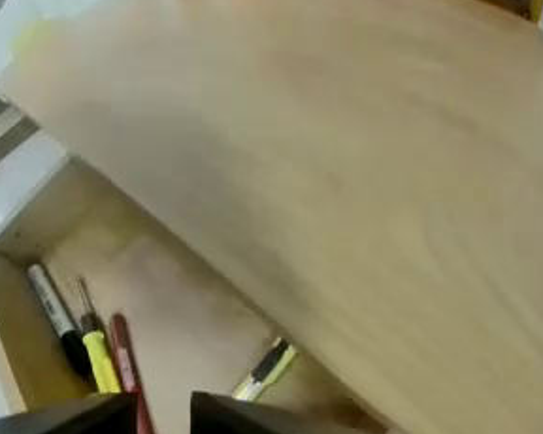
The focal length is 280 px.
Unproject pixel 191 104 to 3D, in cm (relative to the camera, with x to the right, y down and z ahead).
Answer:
(-5.2, -8.0, 19.2)

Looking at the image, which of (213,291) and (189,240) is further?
(213,291)

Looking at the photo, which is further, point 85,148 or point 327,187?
point 85,148

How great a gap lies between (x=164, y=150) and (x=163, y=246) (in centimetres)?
12.0

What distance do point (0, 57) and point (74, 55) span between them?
1328 millimetres

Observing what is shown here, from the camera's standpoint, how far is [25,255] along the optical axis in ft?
0.744

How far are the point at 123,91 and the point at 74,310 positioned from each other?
212mm

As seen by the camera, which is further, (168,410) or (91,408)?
(168,410)

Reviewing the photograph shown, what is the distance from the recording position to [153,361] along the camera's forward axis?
0.637 feet

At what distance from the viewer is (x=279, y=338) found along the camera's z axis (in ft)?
0.657

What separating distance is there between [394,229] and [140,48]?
312 millimetres

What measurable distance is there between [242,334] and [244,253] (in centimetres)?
11.2

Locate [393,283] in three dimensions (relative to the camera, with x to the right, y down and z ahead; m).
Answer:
(0.048, 0.025, 0.113)

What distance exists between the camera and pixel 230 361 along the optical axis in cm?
19.5

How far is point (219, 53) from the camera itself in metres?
0.239

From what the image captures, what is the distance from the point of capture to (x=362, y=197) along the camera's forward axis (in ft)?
0.451

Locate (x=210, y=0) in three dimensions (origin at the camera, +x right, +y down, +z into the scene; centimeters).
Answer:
(-6.3, -30.6, 35.8)

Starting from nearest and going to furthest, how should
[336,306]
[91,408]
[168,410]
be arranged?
[91,408], [336,306], [168,410]

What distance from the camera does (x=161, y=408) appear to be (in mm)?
174

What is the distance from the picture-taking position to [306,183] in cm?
14.3

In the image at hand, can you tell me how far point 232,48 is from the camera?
0.243m

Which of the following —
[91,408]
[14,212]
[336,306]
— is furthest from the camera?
[14,212]

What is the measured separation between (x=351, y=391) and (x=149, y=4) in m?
0.580
